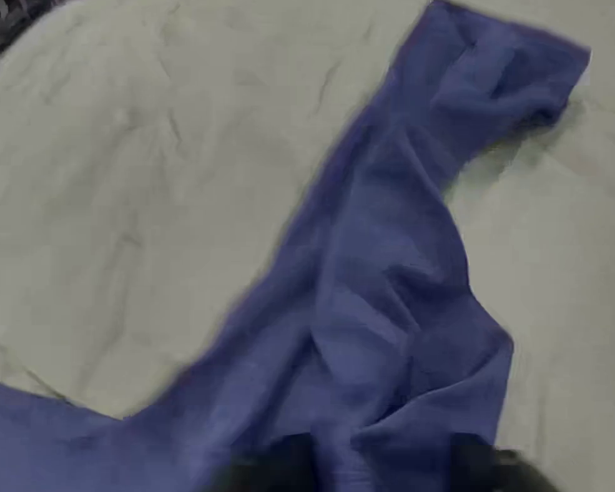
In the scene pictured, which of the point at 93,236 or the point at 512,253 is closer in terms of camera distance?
the point at 512,253

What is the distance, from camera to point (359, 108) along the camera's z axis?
0.589 feet

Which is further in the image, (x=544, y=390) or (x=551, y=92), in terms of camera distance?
(x=551, y=92)

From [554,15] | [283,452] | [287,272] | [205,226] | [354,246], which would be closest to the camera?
[283,452]

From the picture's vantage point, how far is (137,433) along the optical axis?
0.128m

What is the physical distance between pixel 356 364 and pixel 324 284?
29mm

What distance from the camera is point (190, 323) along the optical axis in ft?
0.468

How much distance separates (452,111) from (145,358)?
169 millimetres

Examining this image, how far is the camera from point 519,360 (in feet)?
0.346

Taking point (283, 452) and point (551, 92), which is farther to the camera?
point (551, 92)

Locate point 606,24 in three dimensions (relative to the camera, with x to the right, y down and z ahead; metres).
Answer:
(0.255, -0.222, 0.205)

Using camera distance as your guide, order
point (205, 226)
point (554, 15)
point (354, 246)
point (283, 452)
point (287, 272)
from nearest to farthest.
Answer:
point (283, 452)
point (354, 246)
point (287, 272)
point (205, 226)
point (554, 15)

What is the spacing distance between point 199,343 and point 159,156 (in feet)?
0.387

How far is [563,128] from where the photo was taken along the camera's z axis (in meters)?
0.151

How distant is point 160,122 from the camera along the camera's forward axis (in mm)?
216

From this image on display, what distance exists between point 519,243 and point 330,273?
0.260 feet

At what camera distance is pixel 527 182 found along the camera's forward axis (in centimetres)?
14.0

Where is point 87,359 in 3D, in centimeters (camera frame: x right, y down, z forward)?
(-10.8, 4.9, 14.7)

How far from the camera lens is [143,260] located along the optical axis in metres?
0.164

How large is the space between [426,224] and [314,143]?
81 mm

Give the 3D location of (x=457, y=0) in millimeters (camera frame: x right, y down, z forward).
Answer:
(111, -211, 235)

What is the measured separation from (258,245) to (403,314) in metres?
0.072

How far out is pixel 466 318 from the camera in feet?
0.356
